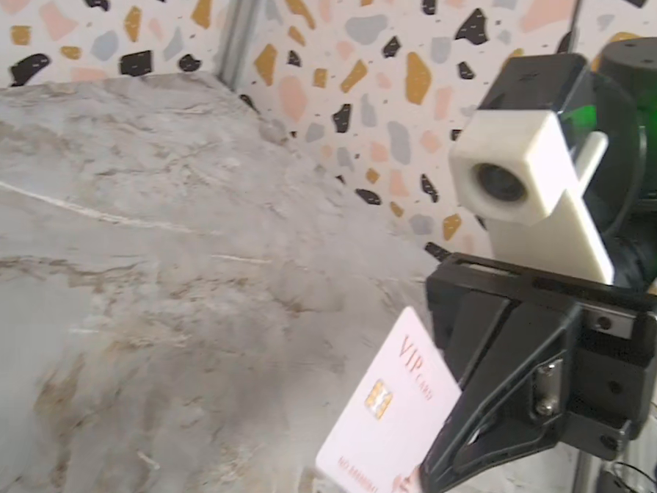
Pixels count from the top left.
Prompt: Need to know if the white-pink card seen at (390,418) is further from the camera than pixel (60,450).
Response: No.

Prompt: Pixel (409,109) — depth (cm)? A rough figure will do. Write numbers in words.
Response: Seventy-six centimetres.

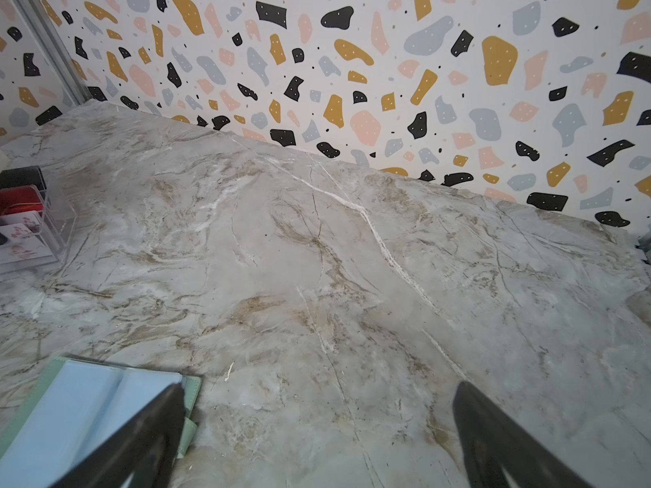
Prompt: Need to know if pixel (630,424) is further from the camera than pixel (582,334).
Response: No.

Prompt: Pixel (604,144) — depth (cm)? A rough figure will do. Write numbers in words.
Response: Forty centimetres.

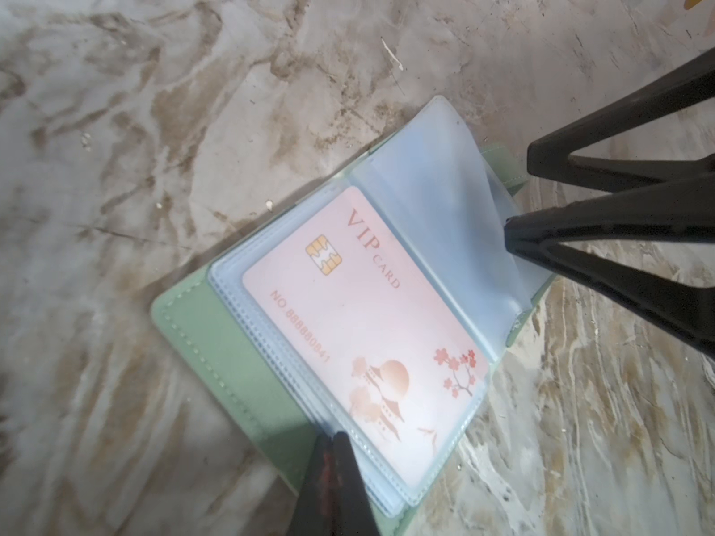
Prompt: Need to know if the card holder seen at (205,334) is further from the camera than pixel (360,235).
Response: No.

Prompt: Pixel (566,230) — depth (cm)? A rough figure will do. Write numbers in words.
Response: Eleven centimetres.

